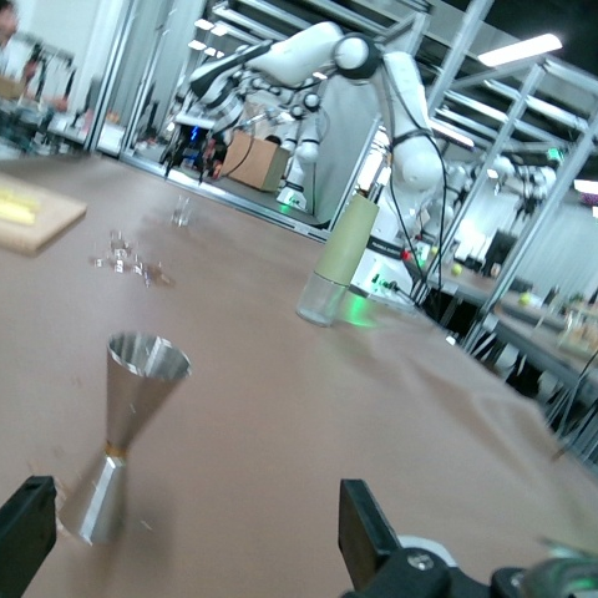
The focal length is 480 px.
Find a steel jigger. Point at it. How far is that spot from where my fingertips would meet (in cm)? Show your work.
Where the fingertips would meet: pixel (199, 486), depth ≈ 16.4 cm
Steel jigger: pixel (121, 434), depth ≈ 27.4 cm
Ahead = object depth - fingertip depth = 27.4 - 16.4 = 11.0 cm
Right of the fingertips ≈ -5.1 cm
Down from the fingertips ≈ 1.1 cm
Total distance = √(ahead² + right² + down²) = √(11.0² + (-5.1)² + 1.1²) = 12.2 cm
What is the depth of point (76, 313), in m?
0.55
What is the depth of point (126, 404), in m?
0.26
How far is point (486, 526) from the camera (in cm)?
45.3
